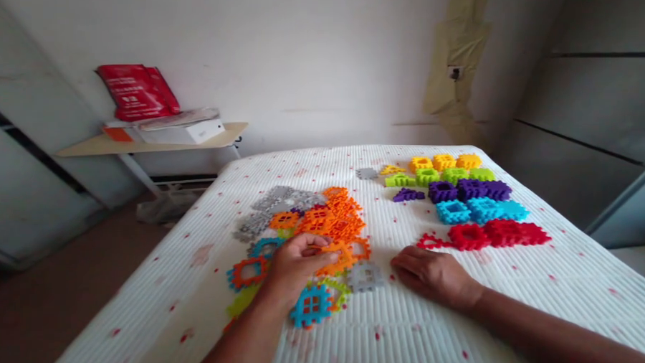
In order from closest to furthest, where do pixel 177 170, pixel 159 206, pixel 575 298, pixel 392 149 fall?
pixel 575 298 < pixel 392 149 < pixel 159 206 < pixel 177 170

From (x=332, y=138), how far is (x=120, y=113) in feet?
3.628

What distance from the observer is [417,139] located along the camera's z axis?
1.388 m

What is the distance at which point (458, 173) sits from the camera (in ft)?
1.723

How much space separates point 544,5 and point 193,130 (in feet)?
5.235

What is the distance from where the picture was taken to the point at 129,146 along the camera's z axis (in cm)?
137.9

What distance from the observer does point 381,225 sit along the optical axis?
470 millimetres

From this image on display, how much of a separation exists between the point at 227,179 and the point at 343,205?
1.221 ft

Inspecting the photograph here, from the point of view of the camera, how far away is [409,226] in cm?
45.2

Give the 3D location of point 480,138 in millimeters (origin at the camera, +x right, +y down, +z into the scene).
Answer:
(1038, -372, 1303)

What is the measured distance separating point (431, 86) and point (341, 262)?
4.233ft

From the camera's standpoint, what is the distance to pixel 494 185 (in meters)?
0.465

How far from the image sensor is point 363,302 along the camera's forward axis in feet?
1.149

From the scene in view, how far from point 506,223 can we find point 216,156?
1.737m

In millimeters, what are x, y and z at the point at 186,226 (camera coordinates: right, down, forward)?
(-280, 122, 555)

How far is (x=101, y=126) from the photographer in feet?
4.501

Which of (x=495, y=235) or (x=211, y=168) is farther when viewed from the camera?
(x=211, y=168)

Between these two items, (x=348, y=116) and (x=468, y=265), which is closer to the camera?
(x=468, y=265)

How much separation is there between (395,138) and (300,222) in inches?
44.64

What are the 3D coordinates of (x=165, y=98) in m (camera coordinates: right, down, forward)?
(-0.814, -0.588, 1.275)

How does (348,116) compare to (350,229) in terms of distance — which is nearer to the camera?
(350,229)

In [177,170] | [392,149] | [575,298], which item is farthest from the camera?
[177,170]

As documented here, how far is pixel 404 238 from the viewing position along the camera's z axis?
43.1 cm
